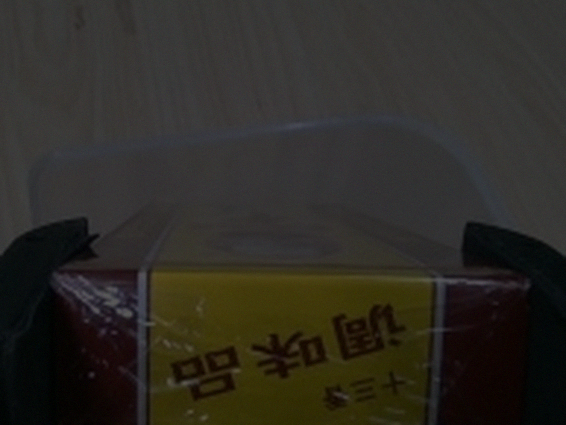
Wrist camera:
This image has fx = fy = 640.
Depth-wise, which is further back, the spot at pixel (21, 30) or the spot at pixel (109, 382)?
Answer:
The spot at pixel (21, 30).
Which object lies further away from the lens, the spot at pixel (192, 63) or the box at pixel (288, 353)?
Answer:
The spot at pixel (192, 63).
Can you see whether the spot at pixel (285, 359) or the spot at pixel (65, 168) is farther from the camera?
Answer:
The spot at pixel (65, 168).
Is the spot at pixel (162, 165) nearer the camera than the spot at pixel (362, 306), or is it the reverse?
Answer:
The spot at pixel (362, 306).
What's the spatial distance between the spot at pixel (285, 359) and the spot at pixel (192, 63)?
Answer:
Around 0.269 m.
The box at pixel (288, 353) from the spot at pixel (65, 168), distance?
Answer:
Around 0.116 m.
